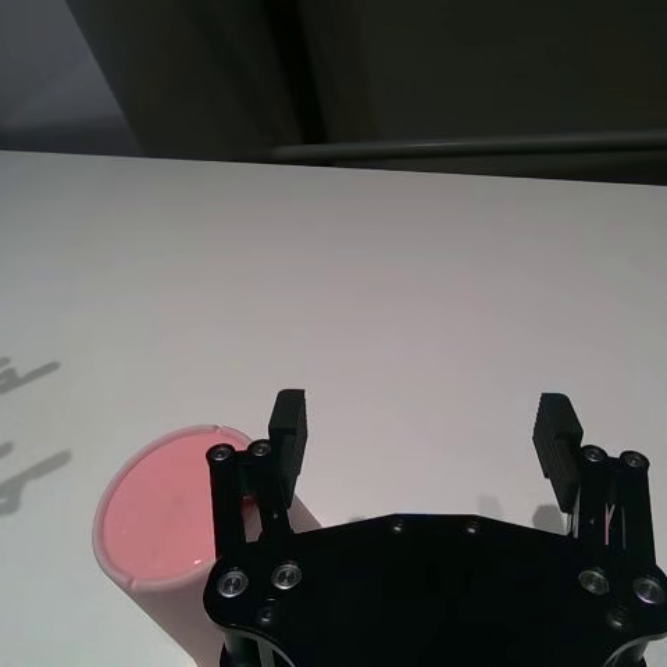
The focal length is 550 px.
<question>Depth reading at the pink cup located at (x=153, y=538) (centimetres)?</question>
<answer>15.1 cm</answer>
